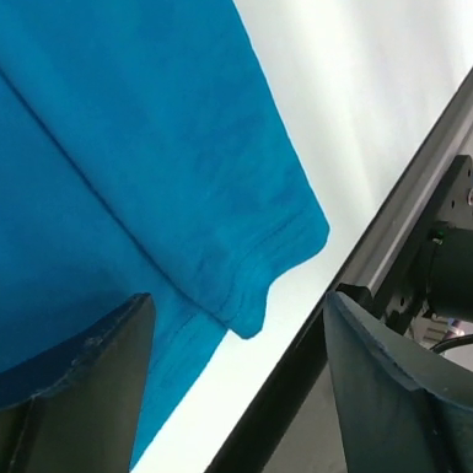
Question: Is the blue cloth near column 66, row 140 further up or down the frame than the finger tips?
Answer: In the frame, the blue cloth near column 66, row 140 appears further up.

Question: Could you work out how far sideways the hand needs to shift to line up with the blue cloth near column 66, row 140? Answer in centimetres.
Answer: 4.5 cm left or so.

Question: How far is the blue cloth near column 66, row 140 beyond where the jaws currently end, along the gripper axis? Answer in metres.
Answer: Something like 0.023 m.

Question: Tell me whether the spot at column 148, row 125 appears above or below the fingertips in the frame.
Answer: The spot at column 148, row 125 appears above the fingertips in the frame.

